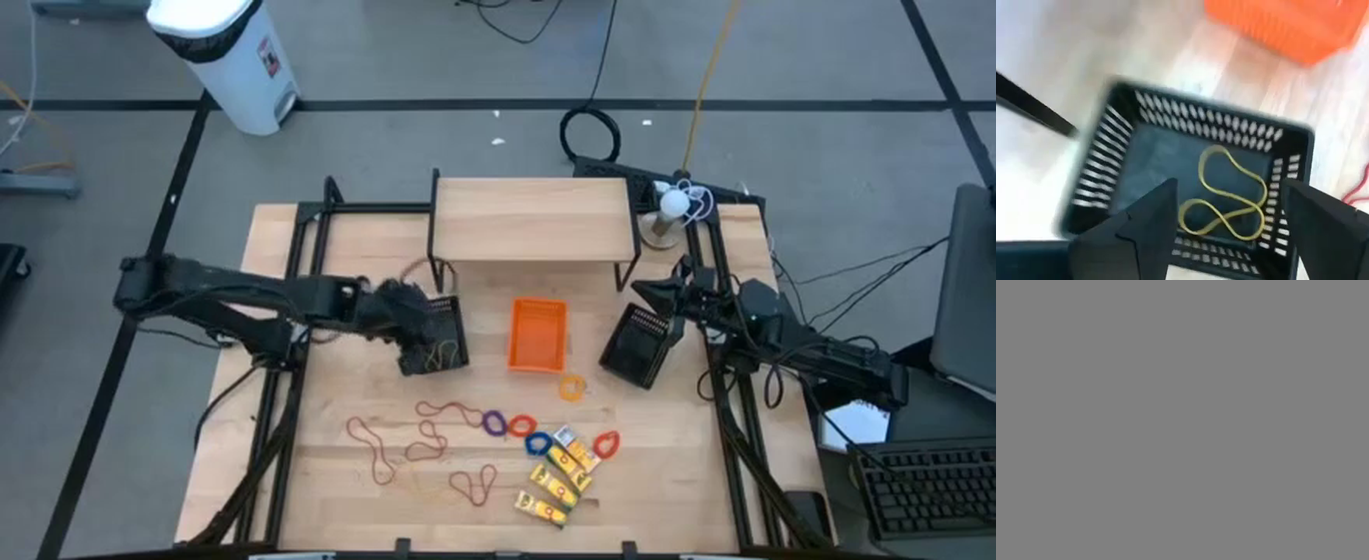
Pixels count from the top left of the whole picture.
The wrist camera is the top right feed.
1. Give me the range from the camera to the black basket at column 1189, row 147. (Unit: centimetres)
23.3
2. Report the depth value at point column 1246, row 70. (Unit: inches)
10.1
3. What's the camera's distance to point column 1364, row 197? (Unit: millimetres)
222
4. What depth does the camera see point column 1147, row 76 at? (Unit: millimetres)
255
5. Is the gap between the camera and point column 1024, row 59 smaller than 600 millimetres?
Yes.
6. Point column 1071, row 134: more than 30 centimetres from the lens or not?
No.
